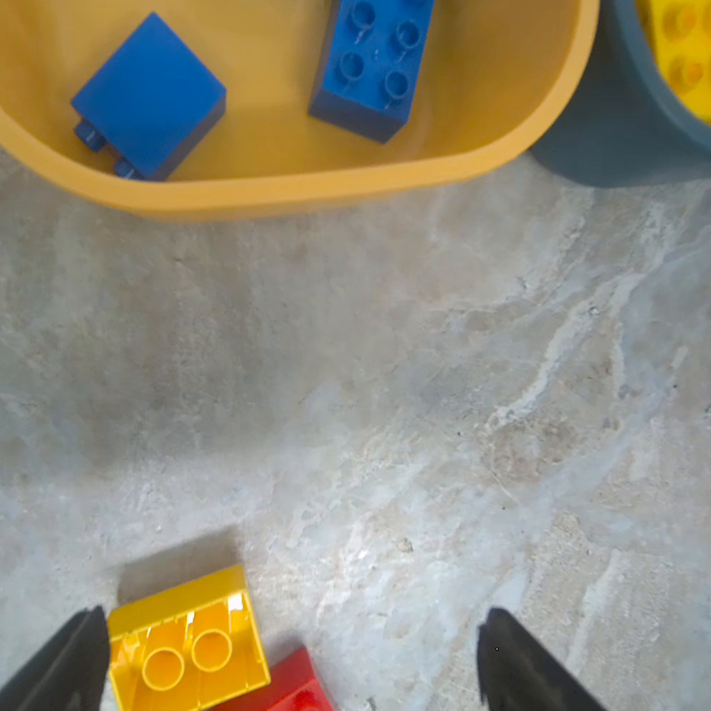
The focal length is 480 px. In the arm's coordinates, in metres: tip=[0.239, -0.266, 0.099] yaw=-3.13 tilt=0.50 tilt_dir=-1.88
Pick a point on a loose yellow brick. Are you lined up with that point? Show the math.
Loose yellow brick: at (185, 651)
Going straight down, the gripper lands at: (247, 506)
Error right in the image ~ -0.021 m
Error up in the image ~ -0.039 m
Image right, in the arm's axes = (cos(yaw), sin(yaw)) = (cos(-3.13), sin(-3.13)) = (-1.000, -0.012)
Image up, in the arm's axes = (-sin(yaw), cos(yaw)) = (0.012, -1.000)
Move = error right * image right + error up * image up = -0.021 * (-1.000, -0.012) + (-0.039) * (0.012, -1.000) = (0.021, 0.039) m
Goal = tip + move = (0.239, -0.266) + (0.021, 0.039) = (0.260, -0.227) m
Length of the move = sqrt(0.021**2 + 0.039**2) = 0.044 m
Lined up (within 0.02 m)? 0.044 >= 0.02, so no
